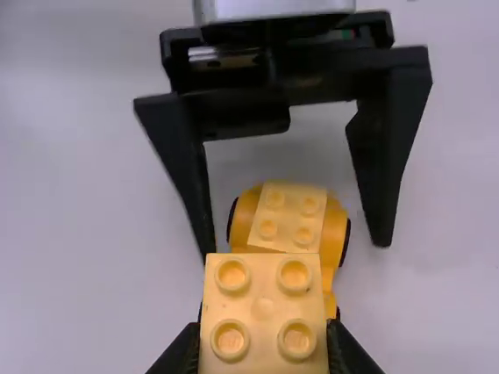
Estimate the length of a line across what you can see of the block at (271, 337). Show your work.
Actual span ~ 3.2 cm
Opposite edges: (201, 337), (325, 337)
Span in pixels = 325 - 201 = 124 px
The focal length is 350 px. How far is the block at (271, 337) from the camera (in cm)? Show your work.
Distance from the camera = focal length * actual span / span in pixels = 350 * 3.2 / 124 = 9.0 cm
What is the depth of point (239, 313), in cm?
8.9
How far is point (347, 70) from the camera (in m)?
0.141
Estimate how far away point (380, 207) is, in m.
0.156
